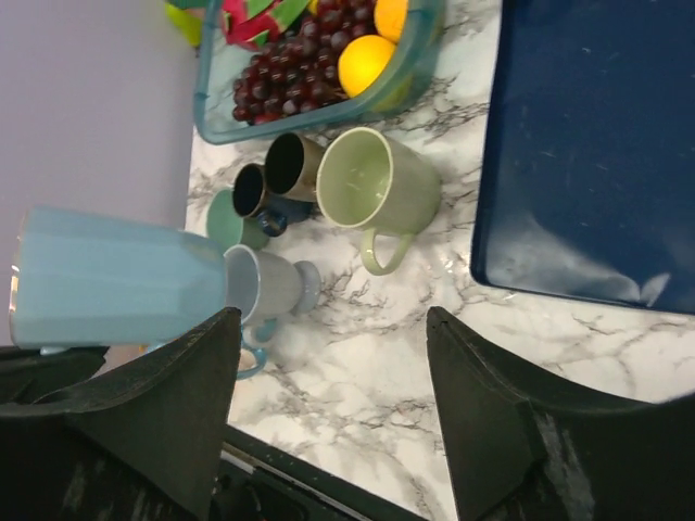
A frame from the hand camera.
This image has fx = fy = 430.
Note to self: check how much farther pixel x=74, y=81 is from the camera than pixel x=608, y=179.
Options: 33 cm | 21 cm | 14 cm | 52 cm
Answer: 33 cm
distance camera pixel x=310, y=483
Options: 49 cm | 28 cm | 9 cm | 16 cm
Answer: 49 cm
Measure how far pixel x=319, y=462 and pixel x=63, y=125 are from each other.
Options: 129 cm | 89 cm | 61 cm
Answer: 61 cm
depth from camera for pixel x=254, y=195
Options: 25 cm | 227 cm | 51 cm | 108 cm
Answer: 51 cm
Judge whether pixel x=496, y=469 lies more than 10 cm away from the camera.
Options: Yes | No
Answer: No
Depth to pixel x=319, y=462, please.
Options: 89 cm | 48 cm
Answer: 48 cm
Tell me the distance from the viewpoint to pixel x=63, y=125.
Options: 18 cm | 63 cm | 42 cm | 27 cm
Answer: 63 cm
